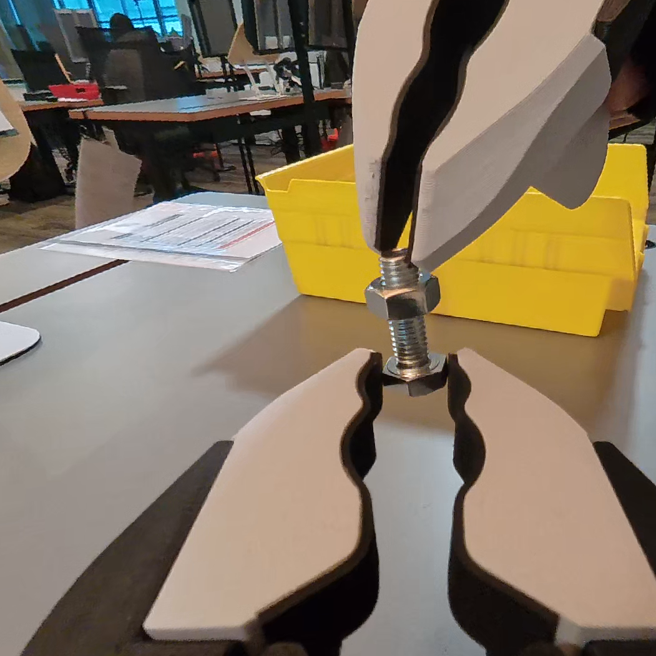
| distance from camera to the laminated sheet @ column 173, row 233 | 28.1 in |
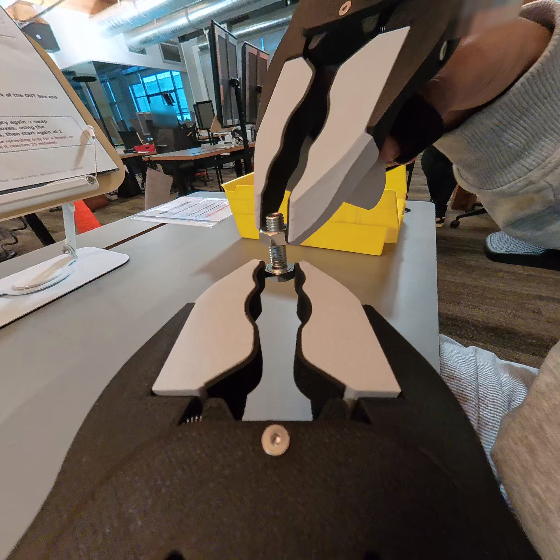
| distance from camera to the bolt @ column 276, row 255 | 5.0 in |
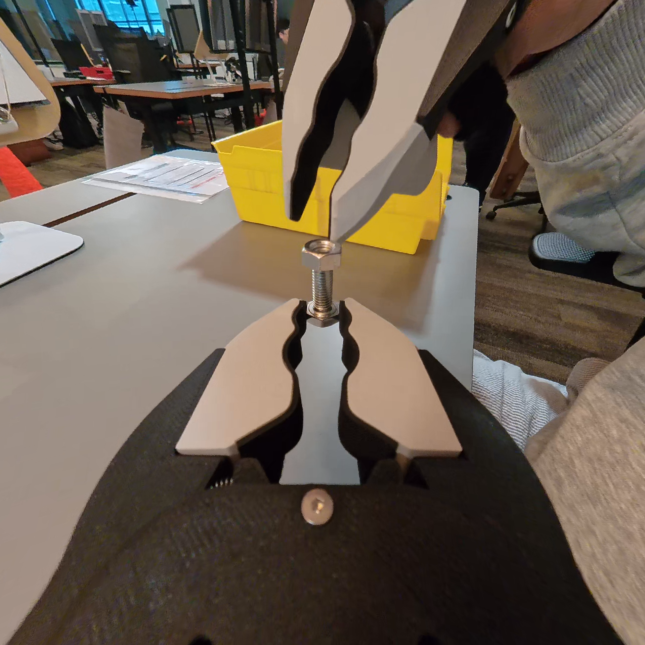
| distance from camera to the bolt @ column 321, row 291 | 4.8 in |
